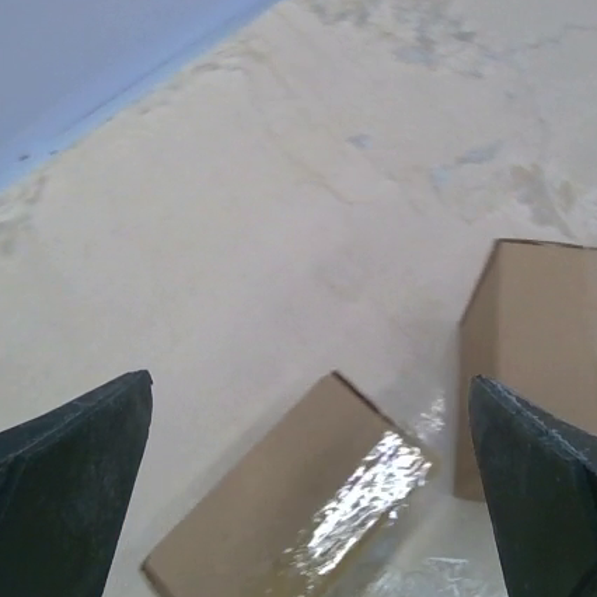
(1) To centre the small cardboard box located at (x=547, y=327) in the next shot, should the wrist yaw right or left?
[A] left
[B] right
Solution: [B]
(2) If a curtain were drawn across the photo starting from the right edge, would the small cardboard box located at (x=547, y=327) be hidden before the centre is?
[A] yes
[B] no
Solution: [A]
